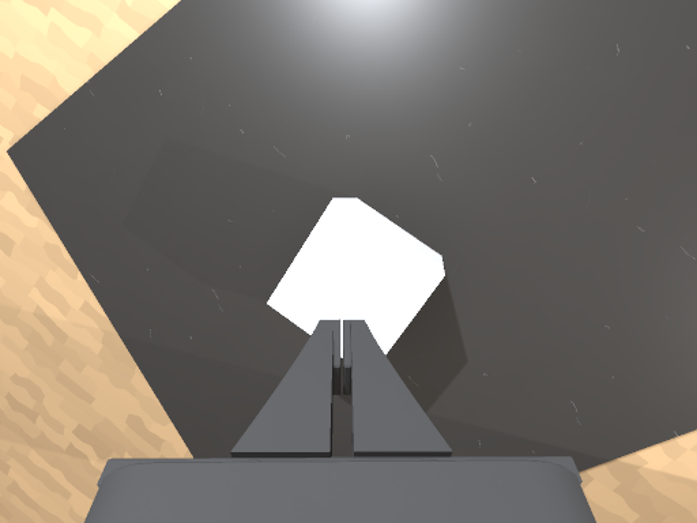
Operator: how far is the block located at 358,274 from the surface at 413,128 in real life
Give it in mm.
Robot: Approximately 97 mm.
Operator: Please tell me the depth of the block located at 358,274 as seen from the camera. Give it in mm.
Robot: Approximately 188 mm.
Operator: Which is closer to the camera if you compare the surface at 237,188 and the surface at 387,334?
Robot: The surface at 387,334.
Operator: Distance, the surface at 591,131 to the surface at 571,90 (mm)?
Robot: Approximately 24 mm.
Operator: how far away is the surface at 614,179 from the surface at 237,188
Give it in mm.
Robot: Approximately 214 mm.
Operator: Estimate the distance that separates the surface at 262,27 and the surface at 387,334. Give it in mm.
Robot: Approximately 190 mm.
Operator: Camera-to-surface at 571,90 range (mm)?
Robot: Approximately 213 mm.
